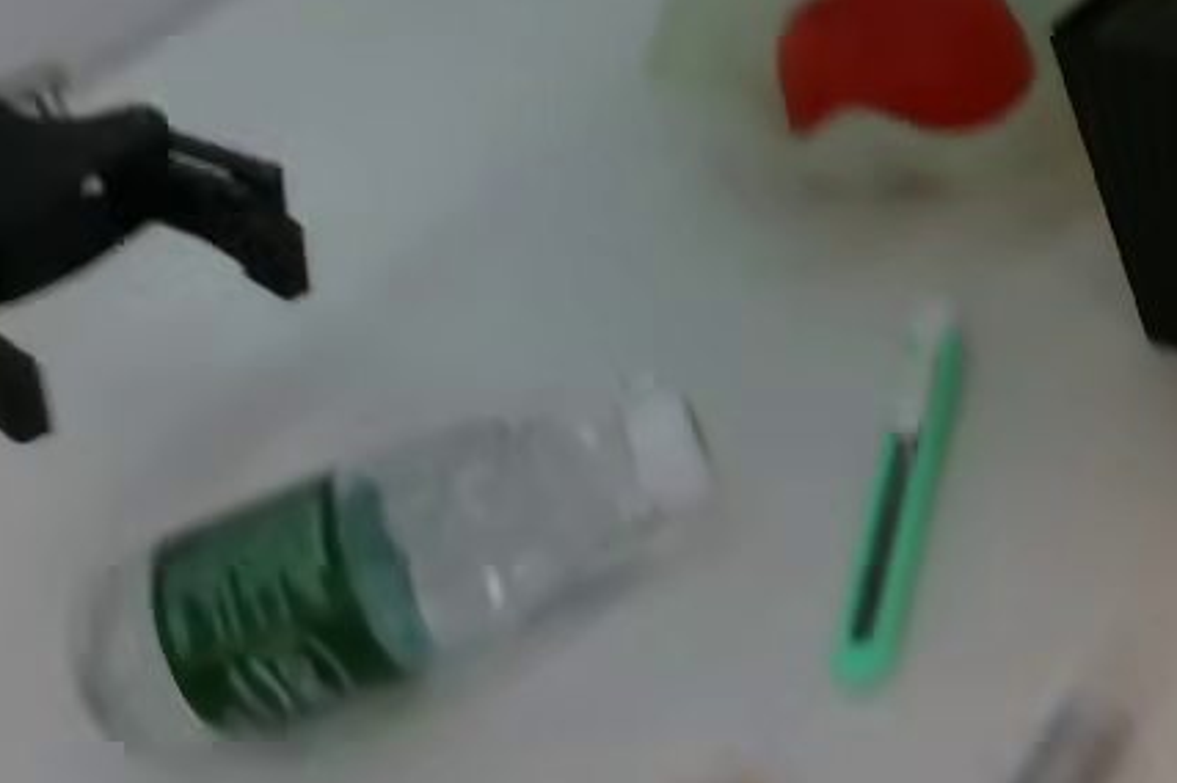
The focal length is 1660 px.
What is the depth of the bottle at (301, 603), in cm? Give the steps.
Actual span ~ 18.1 cm
Edges: (81, 691), (701, 445)
Apparent span = sqrt((701 - 81)**2 + (691 - 445)**2) = 667 px
Depth = focal length * actual span / apparent span = 1660 * 18.1 / 667 = 45.0 cm
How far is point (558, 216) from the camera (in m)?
0.637
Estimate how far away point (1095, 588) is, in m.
0.403
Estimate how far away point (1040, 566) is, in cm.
41.4
